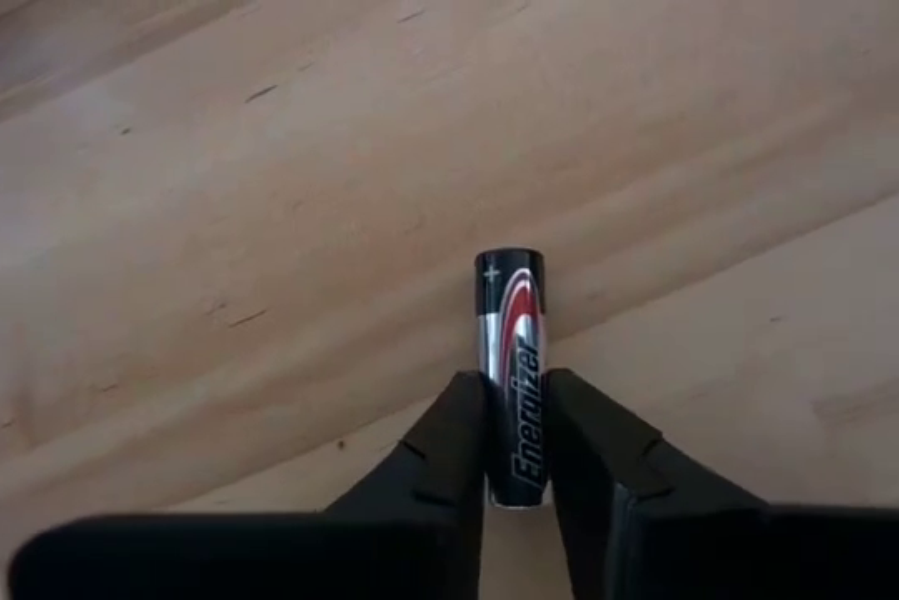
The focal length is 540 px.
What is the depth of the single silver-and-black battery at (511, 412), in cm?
10.1
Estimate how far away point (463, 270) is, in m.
0.12
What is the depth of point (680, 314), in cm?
11.0
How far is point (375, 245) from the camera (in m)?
0.12
